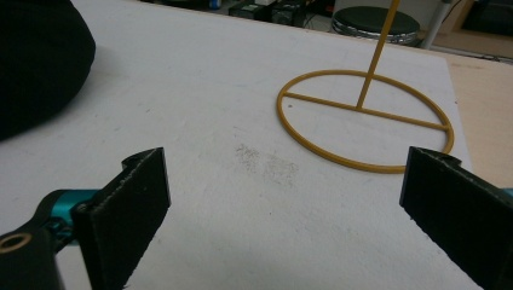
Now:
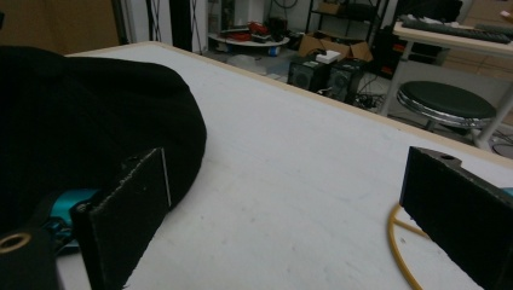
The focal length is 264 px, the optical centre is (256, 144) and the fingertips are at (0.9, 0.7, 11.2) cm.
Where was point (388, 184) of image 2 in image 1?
[287, 70]
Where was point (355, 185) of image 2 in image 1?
[254, 75]
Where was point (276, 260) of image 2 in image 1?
[167, 134]
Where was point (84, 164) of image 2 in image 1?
out of view
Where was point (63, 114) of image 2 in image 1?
out of view
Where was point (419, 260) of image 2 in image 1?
[301, 117]
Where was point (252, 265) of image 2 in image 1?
[143, 141]
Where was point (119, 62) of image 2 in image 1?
out of view
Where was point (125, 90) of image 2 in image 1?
out of view
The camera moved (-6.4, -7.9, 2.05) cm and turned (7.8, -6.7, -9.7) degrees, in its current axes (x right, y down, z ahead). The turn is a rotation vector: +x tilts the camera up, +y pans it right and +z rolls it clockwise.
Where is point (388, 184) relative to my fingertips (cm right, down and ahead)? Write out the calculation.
Same point in image 1: (287, 70)
Lens distortion: small
With the camera's turn undone = (287, 70) rotated by (-7.8, 6.7, 9.7) degrees = (327, 115)
Disparity in y = 115 - 184 = -69 px
Pixels from centre = 115 - 144 = -29 px
Depth = (focal length · move down - pixels from centre · move ahead) / disparity = (264 · (-7.9) - (-29) · 2.05) / (-69) = (-2085.6 - (-59.45)) / (-69) = -2026.15 / (-69) = 29.4 cm
Right of the camera ≈ 14.9 cm
Down from the camera ≈ 4.5 cm
From the fingertips = (right, down, depth) - fingertips = (14.9, 4.5, 29.4) - (0.9, 0.7, 11.2) = (14.0, 3.8, 18.2) cm
Would closing now pinch that exact spot? no
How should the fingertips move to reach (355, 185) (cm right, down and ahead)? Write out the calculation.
Same point in image 1: (254, 75)
Lens distortion: small
With the camera's turn undone = (254, 75) rotated by (-7.8, 6.7, 9.7) degrees = (293, 115)
Disparity in y = 115 - 185 = -70 px
Pixels from centre = 115 - 144 = -29 px
Depth = (focal length · move down - pixels from centre · move ahead) / disparity = (264 · (-7.9) - (-29) · 2.05) / (-70) = (-2085.6 - (-59.45)) / (-70) = -2026.15 / (-70) = 28.9 cm
Right of the camera = (x - centre x) · depth / focal length = (355 - 256) · 28.9 / 264 = 10.8 cm
Down from the camera = (y - centre y) · depth / focal length = (185 - 144) · 28.9 / 264 = 4.5 cm
From the fingertips = (right, down, depth) - fingertips = (10.8, 4.5, 28.9) - (0.9, 0.7, 11.2) = (9.9, 3.8, 17.7) cm
Would closing now pinch that exact spot? no
